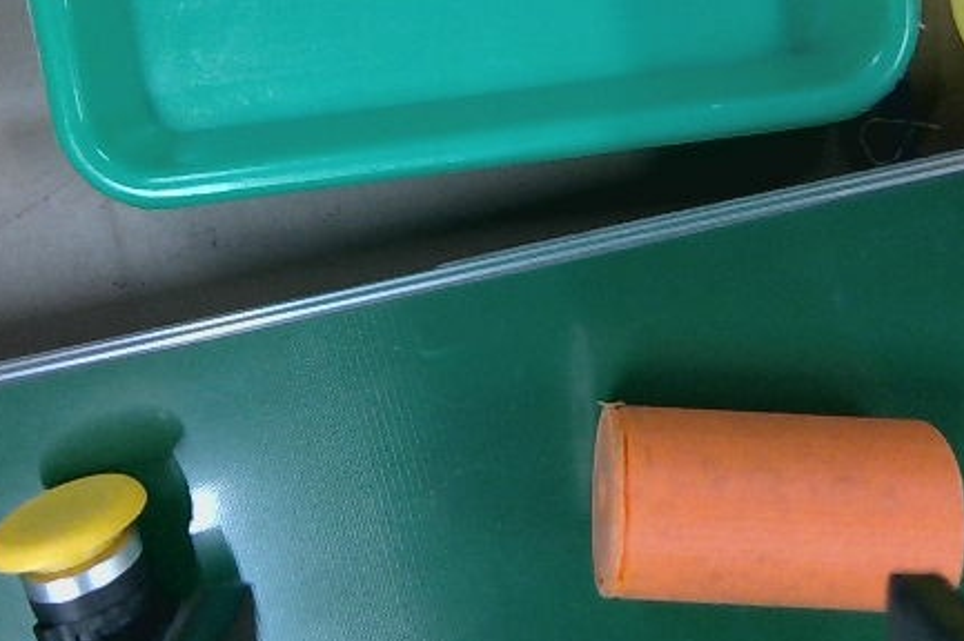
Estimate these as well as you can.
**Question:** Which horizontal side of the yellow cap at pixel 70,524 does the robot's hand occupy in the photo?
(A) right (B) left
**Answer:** A

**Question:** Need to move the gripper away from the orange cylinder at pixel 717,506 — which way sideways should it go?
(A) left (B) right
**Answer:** A

